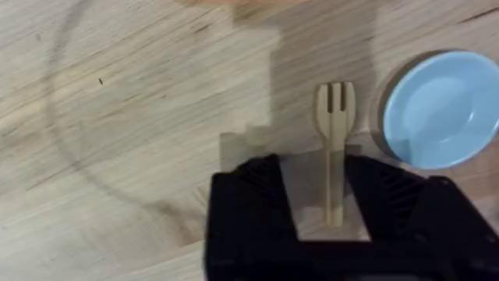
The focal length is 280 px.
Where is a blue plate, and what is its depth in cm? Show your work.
Location: (440, 121)
Endpoints: (440, 54), (440, 168)
Apparent size = 168 - 54 = 114 px
Physical size ≈ 7.9 cm
Distance = focal length × physical size / apparent size = 280 × 7.9 / 114 = 19.4 cm
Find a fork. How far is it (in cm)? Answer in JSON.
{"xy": [335, 96], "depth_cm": 18.8}
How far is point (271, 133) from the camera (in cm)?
20.1
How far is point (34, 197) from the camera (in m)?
0.217
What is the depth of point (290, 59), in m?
0.184
